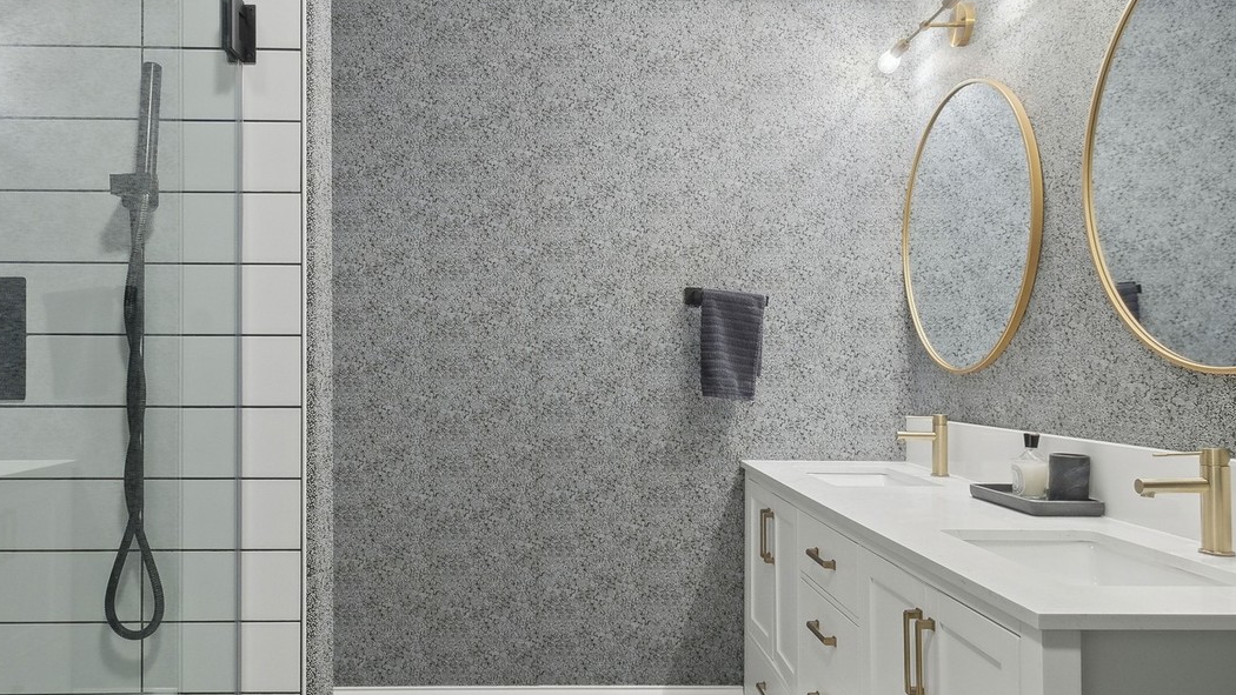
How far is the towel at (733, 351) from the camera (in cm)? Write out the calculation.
Opposite edges: (734, 291), (724, 398)
Physical size ≈ 34.6 cm
Size in pixels = √((734 − 724)² + (398 − 291)²) = 107 px
Focal length ≈ 900 px
Depth = focal length × physical size ÷ size in pixels = 900 × 34.6 ÷ 107 = 291.0 cm
